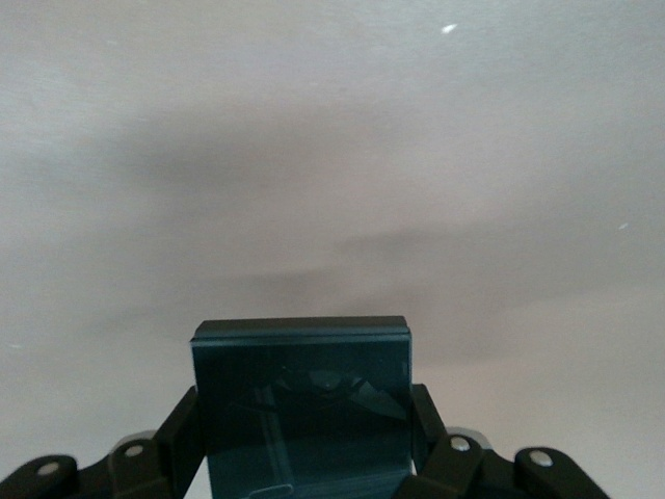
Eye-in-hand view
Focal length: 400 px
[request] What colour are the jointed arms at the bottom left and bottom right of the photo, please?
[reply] Black
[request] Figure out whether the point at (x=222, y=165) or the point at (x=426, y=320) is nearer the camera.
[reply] point at (x=222, y=165)
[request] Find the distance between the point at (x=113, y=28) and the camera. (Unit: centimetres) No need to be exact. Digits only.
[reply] 17
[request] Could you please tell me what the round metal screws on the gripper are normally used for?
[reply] Fastening parts together
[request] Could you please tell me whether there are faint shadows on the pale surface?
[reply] Yes, there are faint shadows on the pale surface.
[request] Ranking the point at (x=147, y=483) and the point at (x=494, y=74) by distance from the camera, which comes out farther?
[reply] point at (x=494, y=74)
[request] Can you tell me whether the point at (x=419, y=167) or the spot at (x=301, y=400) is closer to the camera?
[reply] spot at (x=301, y=400)
